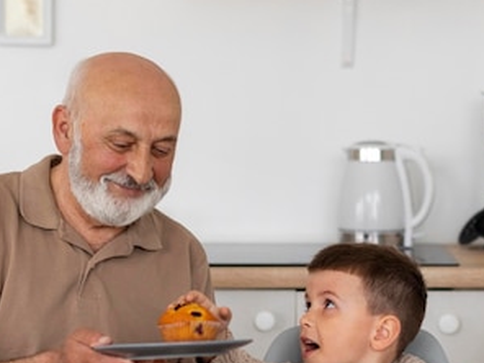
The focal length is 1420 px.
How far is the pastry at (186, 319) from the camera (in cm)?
204.5
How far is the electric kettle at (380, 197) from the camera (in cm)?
347.9
